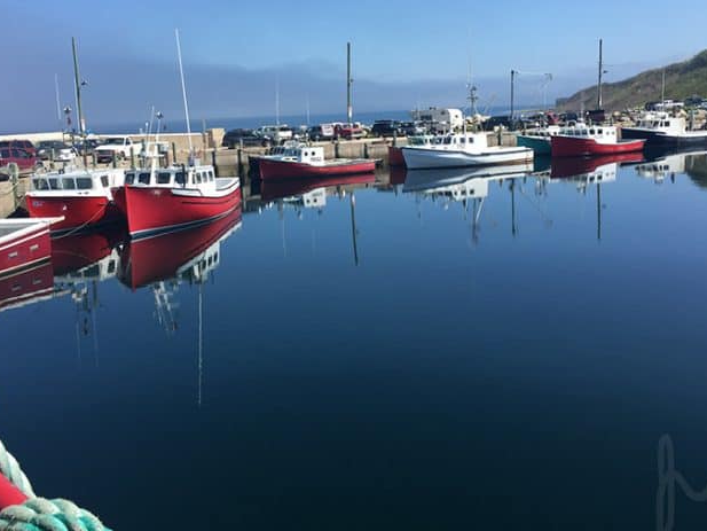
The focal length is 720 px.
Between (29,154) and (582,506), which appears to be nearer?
(582,506)

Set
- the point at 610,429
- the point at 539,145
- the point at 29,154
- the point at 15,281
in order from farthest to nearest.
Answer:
the point at 539,145
the point at 29,154
the point at 15,281
the point at 610,429

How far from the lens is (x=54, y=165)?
1511 inches

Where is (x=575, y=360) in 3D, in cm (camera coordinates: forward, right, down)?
(1369, 413, 177)

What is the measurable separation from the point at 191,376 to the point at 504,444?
610 cm

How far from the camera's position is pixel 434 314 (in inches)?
677

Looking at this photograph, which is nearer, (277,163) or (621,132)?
(277,163)

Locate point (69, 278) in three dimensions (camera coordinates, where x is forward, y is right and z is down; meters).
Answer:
(22.59, -9.01, 0.40)

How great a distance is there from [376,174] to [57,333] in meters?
39.1

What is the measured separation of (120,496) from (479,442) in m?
4.98

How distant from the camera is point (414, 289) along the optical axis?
19.9 m

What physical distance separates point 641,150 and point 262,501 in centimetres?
6401

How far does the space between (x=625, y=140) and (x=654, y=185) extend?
26.0 metres

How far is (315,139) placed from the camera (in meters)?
65.1

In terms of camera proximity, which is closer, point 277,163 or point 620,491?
point 620,491

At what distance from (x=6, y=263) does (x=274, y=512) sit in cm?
1639

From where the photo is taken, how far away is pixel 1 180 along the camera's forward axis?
35219 millimetres

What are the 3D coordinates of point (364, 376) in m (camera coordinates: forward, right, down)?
(13.14, 0.20, 2.01)

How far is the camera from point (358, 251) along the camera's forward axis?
26146mm

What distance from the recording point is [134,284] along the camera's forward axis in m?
21.7

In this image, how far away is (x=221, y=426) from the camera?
36.8 ft

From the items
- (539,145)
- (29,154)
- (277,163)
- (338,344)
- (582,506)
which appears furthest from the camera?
(539,145)

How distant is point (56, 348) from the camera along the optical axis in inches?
618
